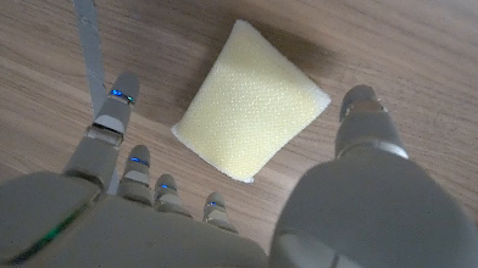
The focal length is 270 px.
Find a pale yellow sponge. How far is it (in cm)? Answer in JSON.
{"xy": [251, 100], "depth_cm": 17.7}
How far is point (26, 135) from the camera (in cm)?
31.8
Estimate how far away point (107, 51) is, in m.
0.216
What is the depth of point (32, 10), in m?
0.215
